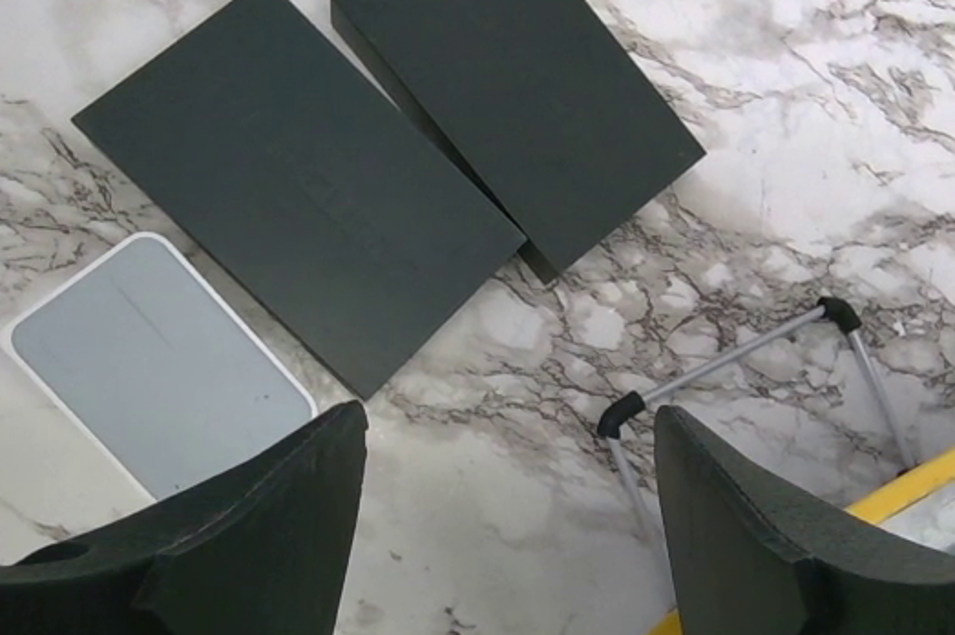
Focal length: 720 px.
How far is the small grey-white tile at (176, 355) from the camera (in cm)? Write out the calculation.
Physical size ≈ 6.8 cm
Opposite edges: (90, 434), (229, 308)
Size in pixels = √((229 - 90)² + (434 - 308)²) = 188 px
Depth = focal length · physical size / size in pixels = 720 · 6.8 / 188 = 26.0 cm
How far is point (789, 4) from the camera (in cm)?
40.1
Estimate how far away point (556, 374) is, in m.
0.334
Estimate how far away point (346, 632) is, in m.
0.295
